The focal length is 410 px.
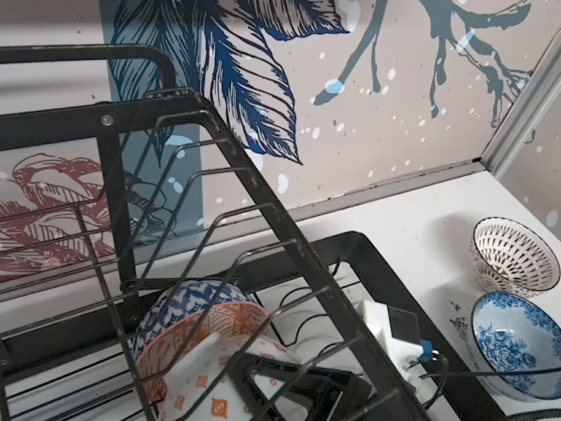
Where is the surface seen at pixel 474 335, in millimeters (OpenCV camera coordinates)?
(204, 123, 413)

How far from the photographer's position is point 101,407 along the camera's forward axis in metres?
0.347

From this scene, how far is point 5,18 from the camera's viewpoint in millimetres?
322

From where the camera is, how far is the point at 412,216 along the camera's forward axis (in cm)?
60.8

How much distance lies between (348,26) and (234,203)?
23.7cm

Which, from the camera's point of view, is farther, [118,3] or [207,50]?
[207,50]

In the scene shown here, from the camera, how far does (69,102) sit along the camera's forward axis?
1.242 feet

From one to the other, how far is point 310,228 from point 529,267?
298 millimetres

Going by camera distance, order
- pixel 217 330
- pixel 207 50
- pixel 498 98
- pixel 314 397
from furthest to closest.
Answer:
pixel 498 98, pixel 207 50, pixel 217 330, pixel 314 397

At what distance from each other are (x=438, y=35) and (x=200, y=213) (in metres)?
0.368

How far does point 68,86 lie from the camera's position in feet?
1.215

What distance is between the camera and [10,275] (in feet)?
1.465

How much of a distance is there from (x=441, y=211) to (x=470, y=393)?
0.308 m

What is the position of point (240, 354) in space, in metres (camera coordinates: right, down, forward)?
(-0.024, 0.084, 0.253)

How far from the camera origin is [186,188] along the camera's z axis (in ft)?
1.604

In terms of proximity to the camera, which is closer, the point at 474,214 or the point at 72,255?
the point at 72,255

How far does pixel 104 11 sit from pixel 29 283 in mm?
263

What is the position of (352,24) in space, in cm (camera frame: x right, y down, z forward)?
(8.0, -18.7, 47.0)

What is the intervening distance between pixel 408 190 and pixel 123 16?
468mm

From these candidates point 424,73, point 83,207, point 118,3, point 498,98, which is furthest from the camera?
point 498,98

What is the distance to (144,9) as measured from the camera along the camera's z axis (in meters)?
0.363

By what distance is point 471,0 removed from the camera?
526 mm

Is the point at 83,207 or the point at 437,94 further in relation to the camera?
the point at 437,94
